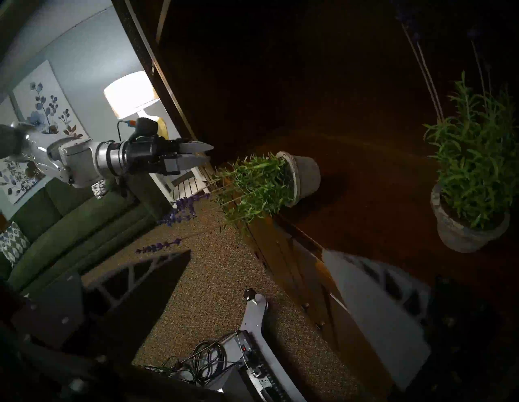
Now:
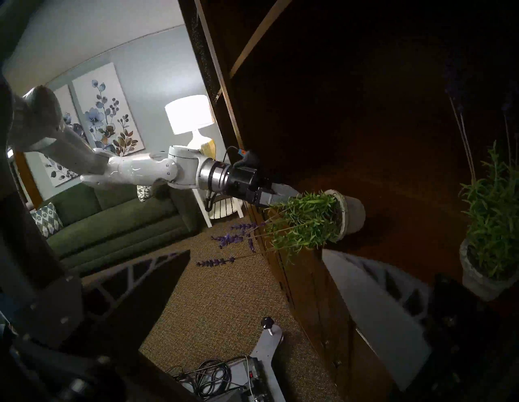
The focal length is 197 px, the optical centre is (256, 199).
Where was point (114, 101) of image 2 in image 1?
[53, 98]
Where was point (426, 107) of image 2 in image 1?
[374, 47]
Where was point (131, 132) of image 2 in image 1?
[74, 126]
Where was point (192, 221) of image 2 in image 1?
[156, 208]
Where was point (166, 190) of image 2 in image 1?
[121, 183]
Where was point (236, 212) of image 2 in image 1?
[202, 190]
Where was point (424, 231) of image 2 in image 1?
[385, 180]
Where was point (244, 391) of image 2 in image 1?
[241, 367]
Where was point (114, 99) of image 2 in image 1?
[52, 97]
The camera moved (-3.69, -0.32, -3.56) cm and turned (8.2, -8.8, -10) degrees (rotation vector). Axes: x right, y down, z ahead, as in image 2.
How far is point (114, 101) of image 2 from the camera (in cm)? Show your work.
Match in image 1: (53, 98)
Lens distortion: too large to triangulate
Estimated depth ≈ 227.0 cm
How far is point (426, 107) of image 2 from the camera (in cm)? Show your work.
Match in image 1: (374, 47)
Lens distortion: too large to triangulate
Estimated depth ≈ 32.7 cm
